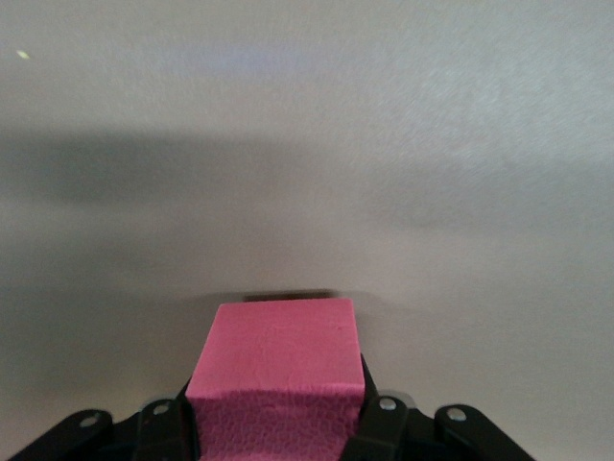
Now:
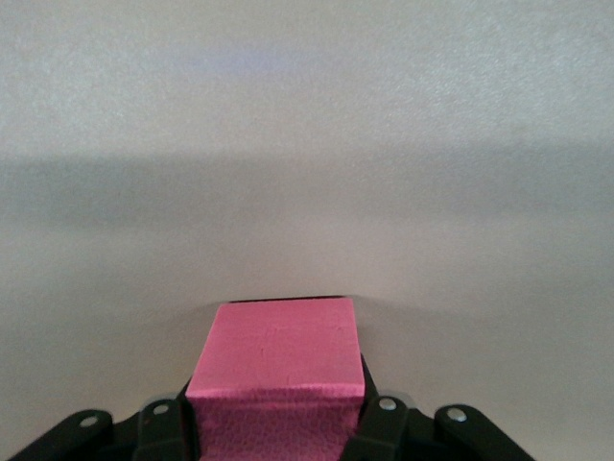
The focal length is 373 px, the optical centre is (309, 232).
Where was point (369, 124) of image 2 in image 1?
[293, 208]
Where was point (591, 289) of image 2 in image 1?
[488, 368]
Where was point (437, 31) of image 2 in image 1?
[357, 135]
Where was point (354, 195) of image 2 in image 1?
[277, 267]
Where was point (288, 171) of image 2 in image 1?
[220, 241]
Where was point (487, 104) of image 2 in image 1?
[399, 201]
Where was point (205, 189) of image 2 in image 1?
[147, 248]
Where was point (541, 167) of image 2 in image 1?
[446, 259]
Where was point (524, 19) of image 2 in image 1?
[434, 133]
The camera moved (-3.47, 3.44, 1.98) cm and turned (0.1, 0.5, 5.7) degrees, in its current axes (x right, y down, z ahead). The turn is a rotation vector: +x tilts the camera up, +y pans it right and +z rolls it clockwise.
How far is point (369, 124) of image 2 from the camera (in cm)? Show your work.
Match in image 1: (293, 208)
Lens distortion: small
Corrected for the turn = (293, 208) rotated by (-0.1, -0.5, -5.7) degrees = (287, 211)
Shift in y = 211 − 124 = 87 px
Pixels from centre = 211 − 232 = -21 px
Depth = (focal length × move down − pixels from centre × move ahead) ÷ shift = (373 × 3.44 − (-21) × 1.98) ÷ 87 = (1283.12 − (-41.58)) ÷ 87 = 1324.7 ÷ 87 = 15.2 cm
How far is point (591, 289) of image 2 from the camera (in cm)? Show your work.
Match in image 1: (488, 368)
Lens distortion: small
Corrected for the turn = (488, 368) rotated by (-0.1, -0.5, -5.7) degrees = (497, 350)
Shift in x = 497 − 591 = -94 px
Pixels from centre = 497 − 309 = 188 px
Depth = (focal length × move right − pixels from centre × move ahead) ÷ shift = (373 × (-3.47) − 188 × 1.98) ÷ (-94) = (-1294.31 − 372.24) ÷ (-94) = -1666.55 ÷ (-94) = 17.7 cm
